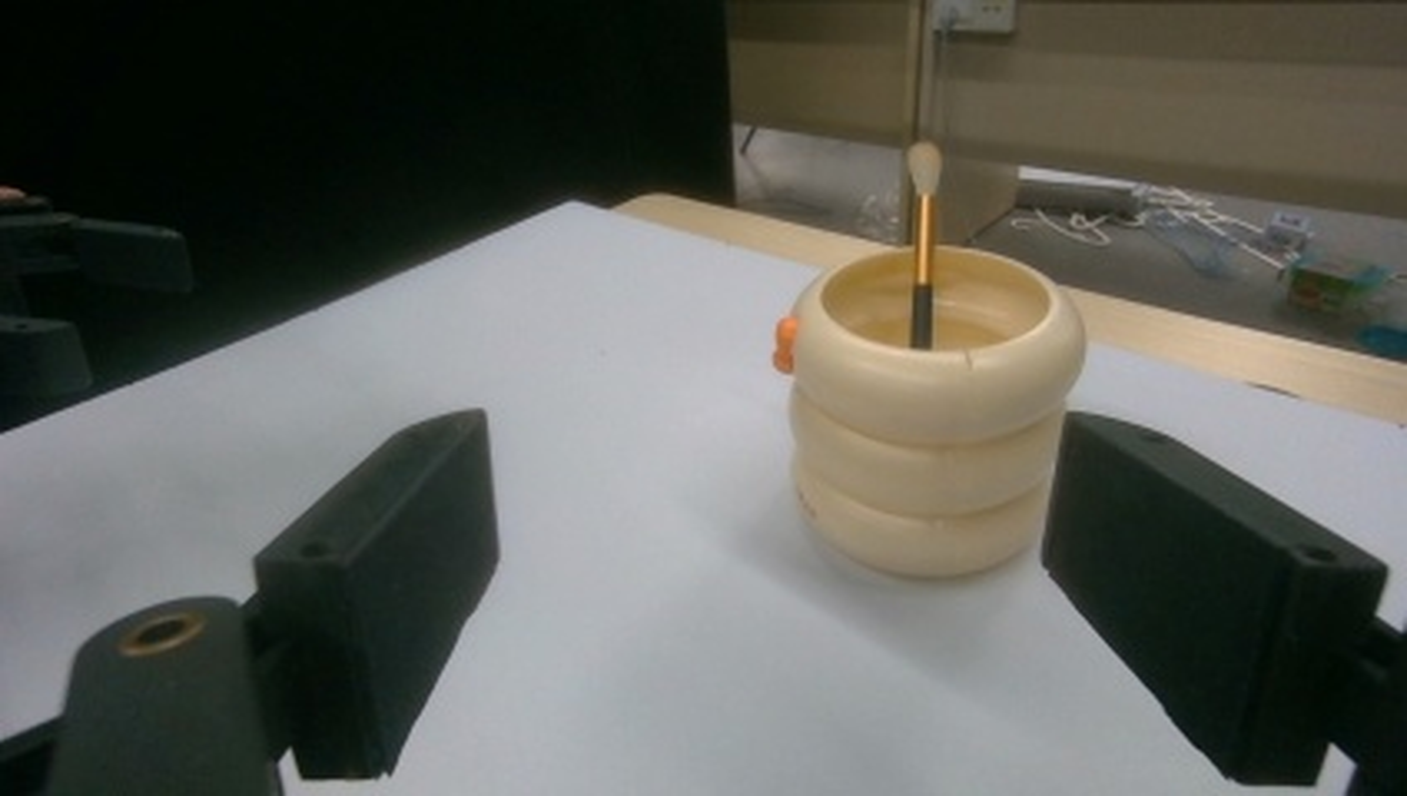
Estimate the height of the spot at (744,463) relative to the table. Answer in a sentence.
Measured up from the table, the spot at (744,463) is at 0.0 inches.
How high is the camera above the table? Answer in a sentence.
The lens's height over the table is 8.9 inches.
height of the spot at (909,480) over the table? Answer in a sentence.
Measured up from the table, the spot at (909,480) is at 2.2 inches.
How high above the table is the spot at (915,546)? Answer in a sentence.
Measured up from the table, the spot at (915,546) is at 1.0 inches.
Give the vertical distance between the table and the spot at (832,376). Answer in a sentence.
Measured up from the table, the spot at (832,376) is at 3.5 inches.
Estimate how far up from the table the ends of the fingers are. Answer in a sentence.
The tool tip's height over the table is 6.1 inches.
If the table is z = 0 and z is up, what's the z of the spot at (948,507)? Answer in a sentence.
The spot at (948,507) is 1.8 inches above the table.
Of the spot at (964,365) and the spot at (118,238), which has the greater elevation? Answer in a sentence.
The one that's higher is the spot at (118,238).
